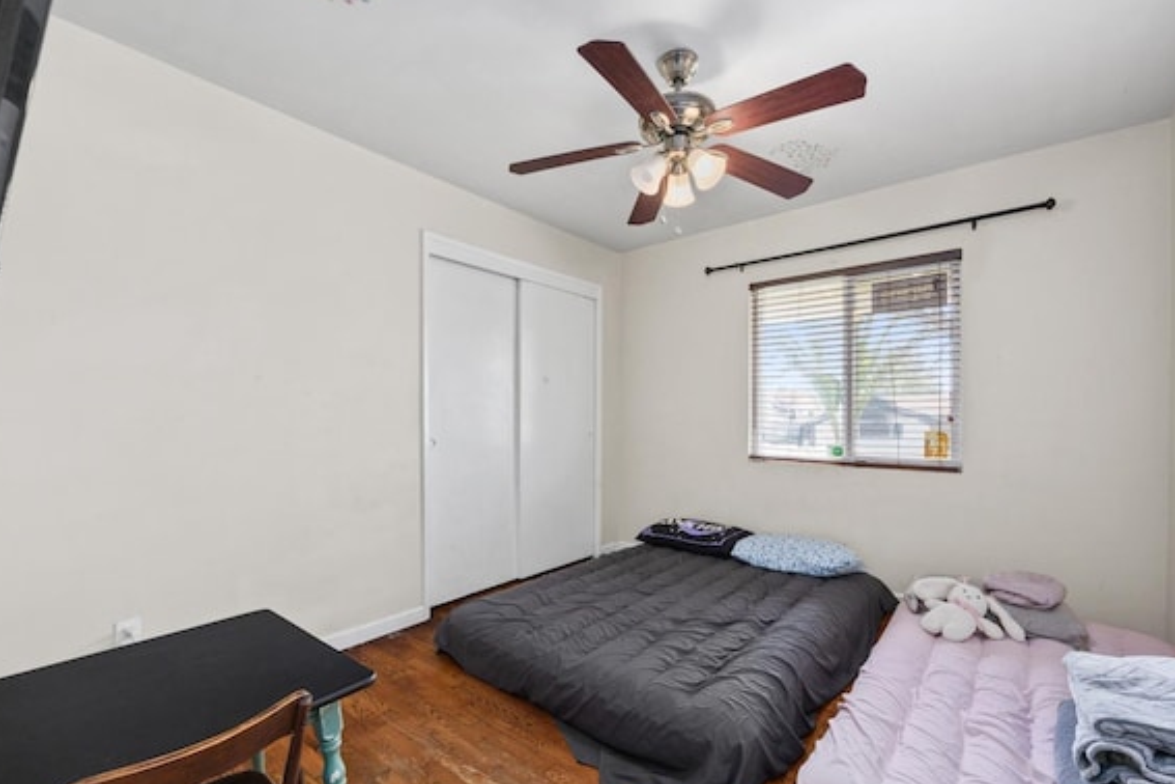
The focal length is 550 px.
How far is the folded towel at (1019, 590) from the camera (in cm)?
252.5
